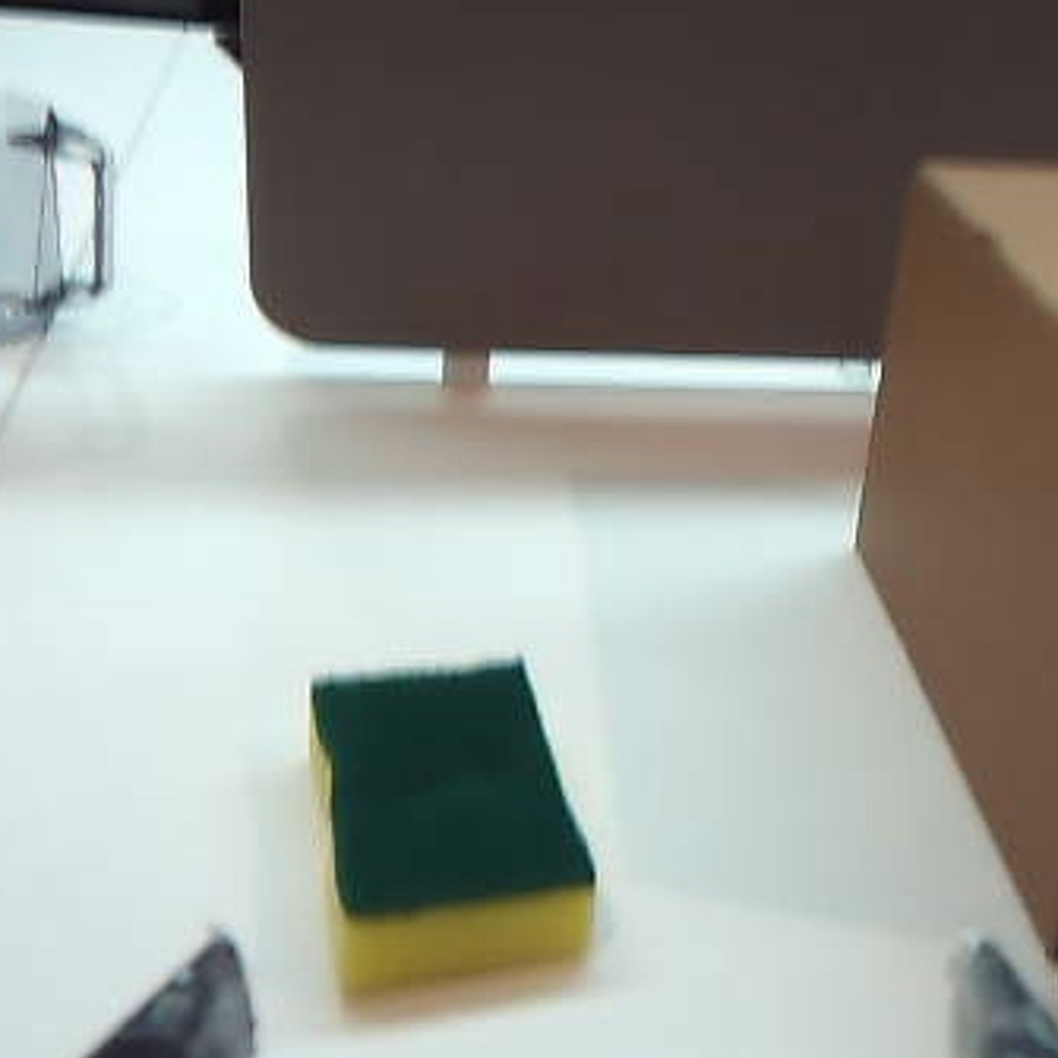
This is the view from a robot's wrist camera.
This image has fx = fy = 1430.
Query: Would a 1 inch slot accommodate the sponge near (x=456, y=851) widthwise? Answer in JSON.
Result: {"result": false}
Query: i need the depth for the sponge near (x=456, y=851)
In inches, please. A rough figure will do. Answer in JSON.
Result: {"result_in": 16}
